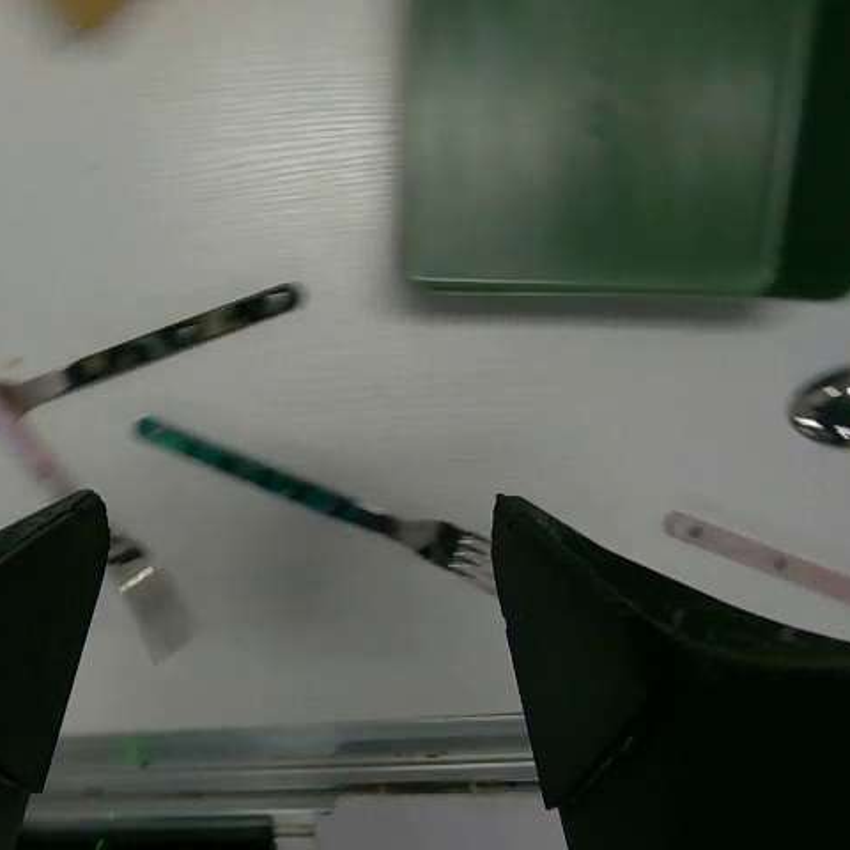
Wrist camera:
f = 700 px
the dark green tray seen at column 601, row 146 left/right of gripper	right
jaw tips to the spoon forward along the gripper's pointing direction	140 millimeters
the spoon horizontal side vs hand	right
end effector to the dark green tray axial	220 millimeters
